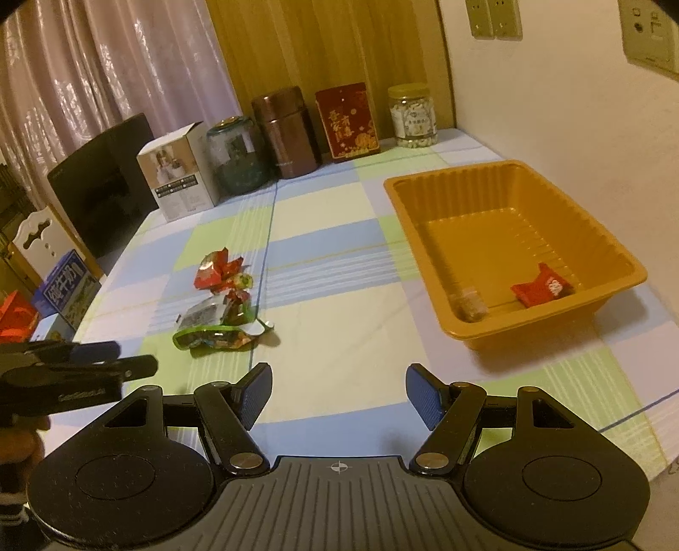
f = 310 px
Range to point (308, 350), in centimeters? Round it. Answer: 31 cm
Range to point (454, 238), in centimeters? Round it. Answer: 38 cm
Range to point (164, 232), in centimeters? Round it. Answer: 62 cm
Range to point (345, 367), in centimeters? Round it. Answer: 29 cm
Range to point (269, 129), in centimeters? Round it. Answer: 59 cm
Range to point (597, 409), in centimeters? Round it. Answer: 18 cm
